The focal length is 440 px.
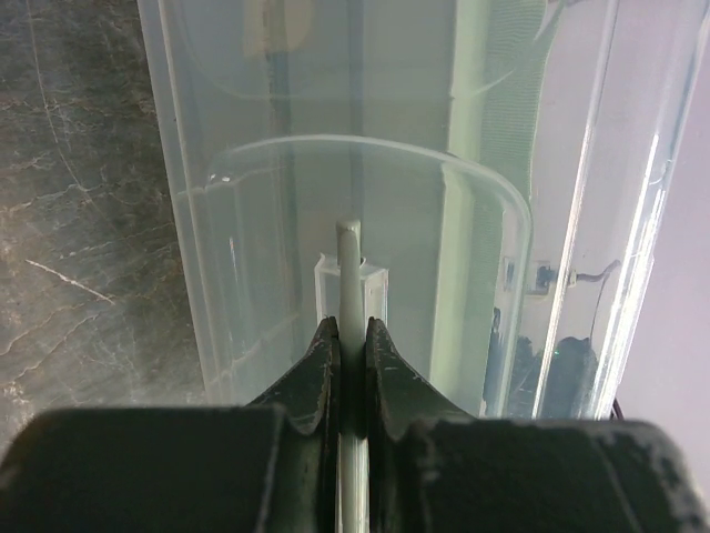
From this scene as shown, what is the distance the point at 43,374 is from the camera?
0.974 feet

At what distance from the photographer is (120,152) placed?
31.1 cm

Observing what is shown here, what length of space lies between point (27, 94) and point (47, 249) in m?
0.095

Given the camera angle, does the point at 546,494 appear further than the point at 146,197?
No

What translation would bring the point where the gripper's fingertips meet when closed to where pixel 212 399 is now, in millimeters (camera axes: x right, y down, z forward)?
(-149, 113, 288)

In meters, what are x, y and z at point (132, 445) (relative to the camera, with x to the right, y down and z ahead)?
(-0.017, 0.013, 0.032)

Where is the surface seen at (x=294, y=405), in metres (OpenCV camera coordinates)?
(-0.012, 0.024, 0.076)

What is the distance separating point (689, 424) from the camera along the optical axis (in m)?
0.767

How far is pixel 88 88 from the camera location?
0.283m

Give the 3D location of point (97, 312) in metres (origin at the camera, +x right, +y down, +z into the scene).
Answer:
(-0.197, 0.033, 0.320)

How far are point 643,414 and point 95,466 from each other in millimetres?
991

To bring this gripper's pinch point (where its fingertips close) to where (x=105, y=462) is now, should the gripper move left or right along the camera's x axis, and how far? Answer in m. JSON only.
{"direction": "left", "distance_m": 0.016}

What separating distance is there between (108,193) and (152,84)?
8.7 centimetres

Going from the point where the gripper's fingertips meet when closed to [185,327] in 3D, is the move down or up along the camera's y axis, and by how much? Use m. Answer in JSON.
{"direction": "down", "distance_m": 0.034}

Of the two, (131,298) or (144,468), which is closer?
(144,468)

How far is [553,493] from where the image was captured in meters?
0.030

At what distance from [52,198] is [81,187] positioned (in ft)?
0.064

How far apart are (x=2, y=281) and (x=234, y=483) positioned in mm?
318

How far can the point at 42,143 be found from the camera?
10.57 inches

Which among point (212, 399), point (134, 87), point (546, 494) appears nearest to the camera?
point (546, 494)

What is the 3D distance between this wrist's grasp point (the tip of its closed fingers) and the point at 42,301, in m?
0.252

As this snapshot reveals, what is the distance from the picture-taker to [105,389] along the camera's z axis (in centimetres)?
33.9

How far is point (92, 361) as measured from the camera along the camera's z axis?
32.5 cm

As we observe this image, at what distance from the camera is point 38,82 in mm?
260

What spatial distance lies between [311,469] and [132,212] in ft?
1.080

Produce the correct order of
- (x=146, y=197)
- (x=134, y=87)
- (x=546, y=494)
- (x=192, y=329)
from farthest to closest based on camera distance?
(x=192, y=329)
(x=146, y=197)
(x=134, y=87)
(x=546, y=494)
